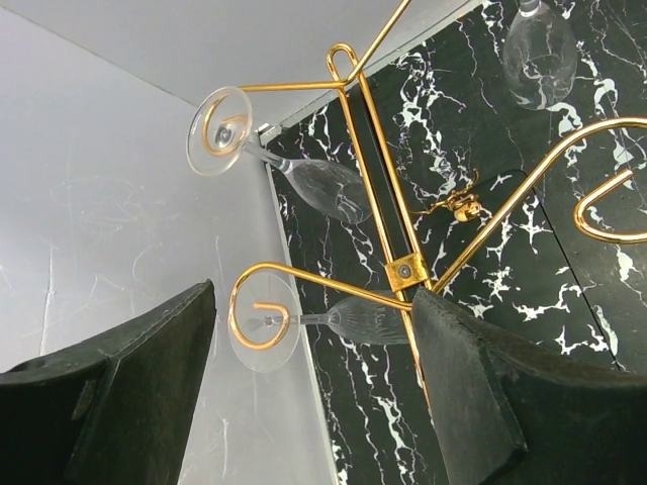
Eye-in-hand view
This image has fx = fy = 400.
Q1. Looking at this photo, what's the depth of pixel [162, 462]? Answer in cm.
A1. 10.0 centimeters

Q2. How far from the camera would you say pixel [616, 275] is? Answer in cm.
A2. 37.8 centimeters

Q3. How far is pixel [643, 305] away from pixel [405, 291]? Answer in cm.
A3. 30.3 centimeters

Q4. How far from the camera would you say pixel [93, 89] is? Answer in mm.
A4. 462 millimeters

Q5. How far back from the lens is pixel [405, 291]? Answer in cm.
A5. 20.7 centimeters

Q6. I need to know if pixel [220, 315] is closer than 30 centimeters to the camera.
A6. No

